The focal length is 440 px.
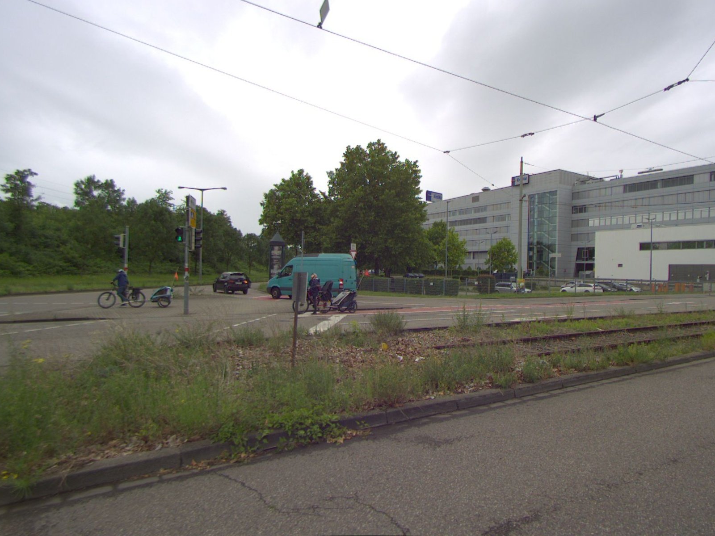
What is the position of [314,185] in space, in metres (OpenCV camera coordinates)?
(-5.02, -9.34, 52.09)

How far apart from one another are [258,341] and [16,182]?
54355 mm

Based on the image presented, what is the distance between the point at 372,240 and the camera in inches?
1771

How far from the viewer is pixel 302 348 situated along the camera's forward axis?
26.9 feet

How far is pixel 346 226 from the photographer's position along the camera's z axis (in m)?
54.1

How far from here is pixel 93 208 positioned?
49.8m

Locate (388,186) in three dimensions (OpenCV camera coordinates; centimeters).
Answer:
(324, -816, 4611)

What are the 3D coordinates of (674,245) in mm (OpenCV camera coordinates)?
(55395, -3745, 75293)

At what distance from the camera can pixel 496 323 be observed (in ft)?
42.8

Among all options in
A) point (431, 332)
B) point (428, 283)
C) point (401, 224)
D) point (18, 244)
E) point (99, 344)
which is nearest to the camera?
point (99, 344)

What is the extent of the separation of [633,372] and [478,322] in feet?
16.4

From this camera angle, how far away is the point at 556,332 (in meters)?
11.4

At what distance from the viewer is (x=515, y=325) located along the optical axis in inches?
502

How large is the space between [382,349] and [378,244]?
37.0 m

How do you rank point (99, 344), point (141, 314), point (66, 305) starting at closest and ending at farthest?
point (99, 344) → point (141, 314) → point (66, 305)

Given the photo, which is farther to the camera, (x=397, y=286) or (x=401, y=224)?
(x=401, y=224)

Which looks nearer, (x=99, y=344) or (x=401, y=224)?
(x=99, y=344)

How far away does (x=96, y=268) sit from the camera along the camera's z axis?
56727 mm

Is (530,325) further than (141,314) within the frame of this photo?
No

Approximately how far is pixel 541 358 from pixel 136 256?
251 ft

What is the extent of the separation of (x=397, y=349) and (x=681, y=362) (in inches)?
201

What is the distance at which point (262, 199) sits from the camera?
166 feet

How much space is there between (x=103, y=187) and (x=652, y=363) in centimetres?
6943
